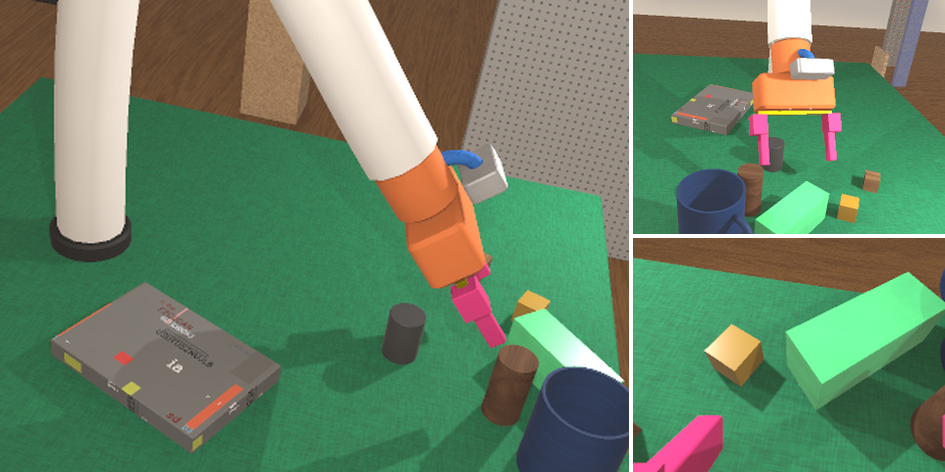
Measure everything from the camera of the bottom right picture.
Query: From the block seen at 860,337, how far is the surface at 875,426?
A: 12 cm
B: 7 cm
C: 2 cm
D: 4 cm
Result: B: 7 cm
Query: At what distance from the camera does the surface at 914,449 appear?
A: 18 cm
B: 27 cm
Result: A: 18 cm
Query: I want to know how far the block seen at 860,337 is from the camera.
A: 11 cm
B: 17 cm
C: 7 cm
D: 5 cm
Result: B: 17 cm
